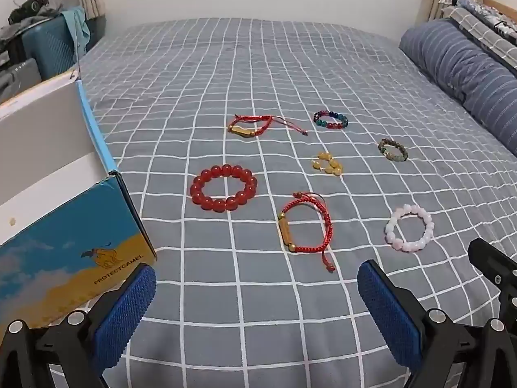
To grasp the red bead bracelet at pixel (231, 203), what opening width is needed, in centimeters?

8.0 centimetres

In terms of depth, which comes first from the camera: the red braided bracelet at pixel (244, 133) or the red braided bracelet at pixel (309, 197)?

the red braided bracelet at pixel (309, 197)

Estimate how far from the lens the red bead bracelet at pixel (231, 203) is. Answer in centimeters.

27.0 centimetres

